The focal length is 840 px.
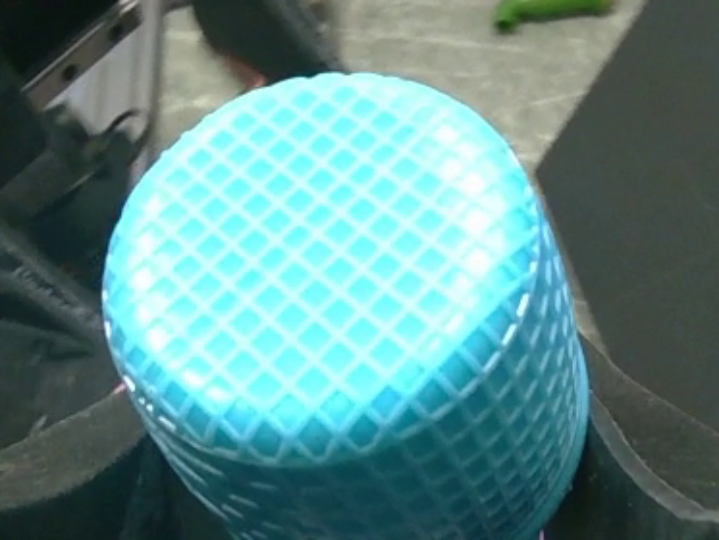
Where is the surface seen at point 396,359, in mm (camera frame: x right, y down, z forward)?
(3, 7, 65)

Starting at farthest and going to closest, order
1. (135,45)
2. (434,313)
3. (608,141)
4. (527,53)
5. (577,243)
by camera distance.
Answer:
(135,45), (527,53), (577,243), (608,141), (434,313)

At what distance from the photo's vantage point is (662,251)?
0.456 meters

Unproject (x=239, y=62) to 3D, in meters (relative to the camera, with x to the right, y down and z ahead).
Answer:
(-0.038, -0.066, 0.268)

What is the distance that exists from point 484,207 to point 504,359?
0.013 metres

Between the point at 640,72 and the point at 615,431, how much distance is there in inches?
16.65

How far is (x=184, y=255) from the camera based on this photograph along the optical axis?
74mm

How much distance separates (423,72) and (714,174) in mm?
326

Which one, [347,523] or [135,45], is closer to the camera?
[347,523]

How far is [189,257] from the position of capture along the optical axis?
7.3cm

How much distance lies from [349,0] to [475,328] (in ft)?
2.398

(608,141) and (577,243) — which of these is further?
(577,243)

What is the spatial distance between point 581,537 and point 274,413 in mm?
47

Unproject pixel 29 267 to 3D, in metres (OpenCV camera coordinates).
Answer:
(-0.077, -0.001, 0.205)

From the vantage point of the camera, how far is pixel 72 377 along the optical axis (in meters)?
0.598

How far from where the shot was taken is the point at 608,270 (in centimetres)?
50.4

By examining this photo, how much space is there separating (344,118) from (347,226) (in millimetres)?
12

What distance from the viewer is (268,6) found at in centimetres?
23.3

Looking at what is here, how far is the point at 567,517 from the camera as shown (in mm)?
103

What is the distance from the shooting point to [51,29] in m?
0.248

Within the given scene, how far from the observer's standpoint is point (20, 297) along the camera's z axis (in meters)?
0.211

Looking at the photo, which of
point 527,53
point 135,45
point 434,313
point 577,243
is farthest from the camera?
point 135,45

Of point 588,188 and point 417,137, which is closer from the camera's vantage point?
point 417,137
